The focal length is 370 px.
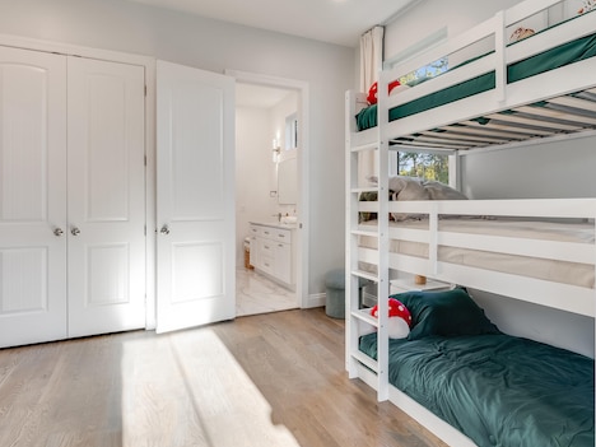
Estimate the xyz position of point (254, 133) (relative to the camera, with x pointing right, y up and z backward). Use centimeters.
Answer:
(-77, 161, -650)

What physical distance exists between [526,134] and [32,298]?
143 inches

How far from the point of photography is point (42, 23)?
284cm

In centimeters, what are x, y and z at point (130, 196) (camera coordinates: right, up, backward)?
(-141, 23, -315)

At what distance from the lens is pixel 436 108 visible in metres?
1.63

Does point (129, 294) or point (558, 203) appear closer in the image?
point (558, 203)

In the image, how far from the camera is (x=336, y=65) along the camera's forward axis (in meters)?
3.91

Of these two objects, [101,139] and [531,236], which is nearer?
[531,236]

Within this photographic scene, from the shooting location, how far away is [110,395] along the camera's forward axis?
7.08 ft

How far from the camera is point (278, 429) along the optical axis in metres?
1.81

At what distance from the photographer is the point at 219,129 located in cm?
335

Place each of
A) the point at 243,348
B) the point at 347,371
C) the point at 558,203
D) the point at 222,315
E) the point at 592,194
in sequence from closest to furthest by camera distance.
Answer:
the point at 558,203 → the point at 592,194 → the point at 347,371 → the point at 243,348 → the point at 222,315

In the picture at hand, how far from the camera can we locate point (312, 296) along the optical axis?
12.8ft

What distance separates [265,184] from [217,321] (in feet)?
11.7

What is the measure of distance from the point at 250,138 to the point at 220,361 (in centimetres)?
460

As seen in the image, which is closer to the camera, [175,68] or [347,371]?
[347,371]

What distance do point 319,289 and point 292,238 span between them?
0.77m

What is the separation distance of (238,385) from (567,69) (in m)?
2.20

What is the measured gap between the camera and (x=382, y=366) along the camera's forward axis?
205cm

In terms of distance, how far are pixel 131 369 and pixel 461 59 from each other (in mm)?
3128

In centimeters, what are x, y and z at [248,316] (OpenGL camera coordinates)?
(-47, -89, -363)

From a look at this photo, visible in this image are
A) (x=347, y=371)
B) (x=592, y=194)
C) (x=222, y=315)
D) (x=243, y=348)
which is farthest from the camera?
(x=222, y=315)

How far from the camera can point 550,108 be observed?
4.89 feet
